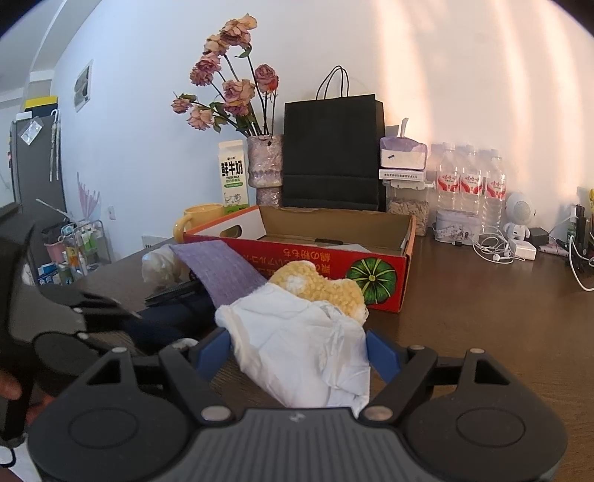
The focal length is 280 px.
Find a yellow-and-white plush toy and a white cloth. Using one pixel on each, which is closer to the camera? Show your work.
Yellow-and-white plush toy: at (300, 278), depth ~ 26.6 cm
White cloth: at (304, 352), depth ~ 12.4 cm
Compare the depths: 12.4 < 26.6
Answer: white cloth
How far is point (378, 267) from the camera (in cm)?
29.6
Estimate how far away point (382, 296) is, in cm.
30.8
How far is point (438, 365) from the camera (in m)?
0.082
